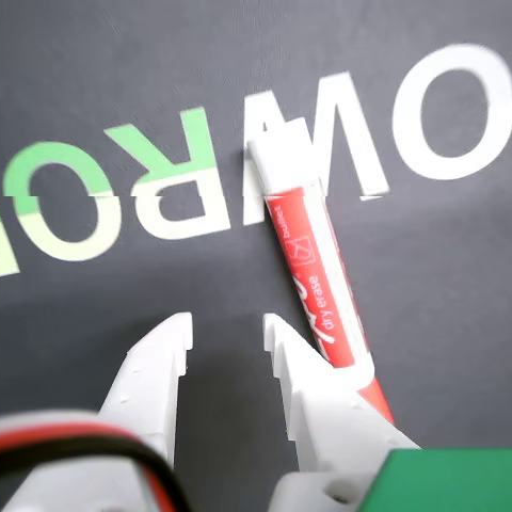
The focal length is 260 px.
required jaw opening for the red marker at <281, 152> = 18 millimetres
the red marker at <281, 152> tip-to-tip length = 95 millimetres
